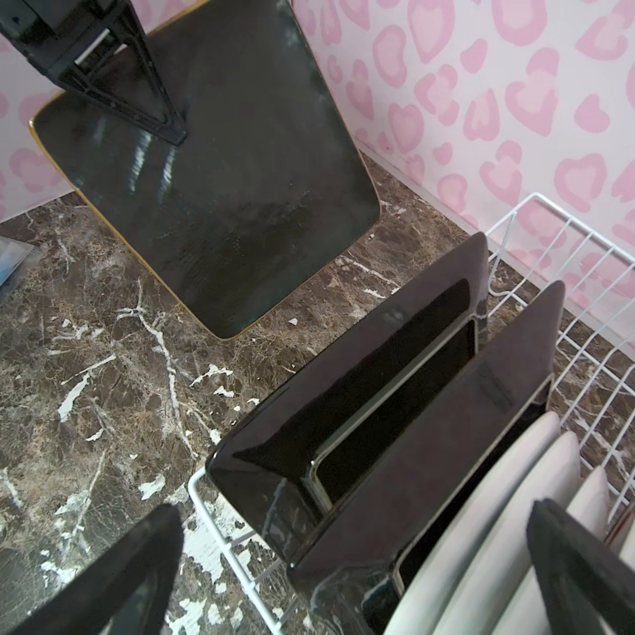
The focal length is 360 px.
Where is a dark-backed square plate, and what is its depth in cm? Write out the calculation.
Position in the image: (238, 208)
Endpoints: (121, 237), (321, 77)
Size in pixels = √((321 - 121)² + (237 - 77)²) = 256 px
Actual size ≈ 20.7 cm
Distance = focal length · actual size / size in pixels = 360 · 20.7 / 256 = 29.1 cm
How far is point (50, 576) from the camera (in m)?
0.300
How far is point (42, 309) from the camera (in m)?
0.419
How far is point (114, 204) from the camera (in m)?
0.264
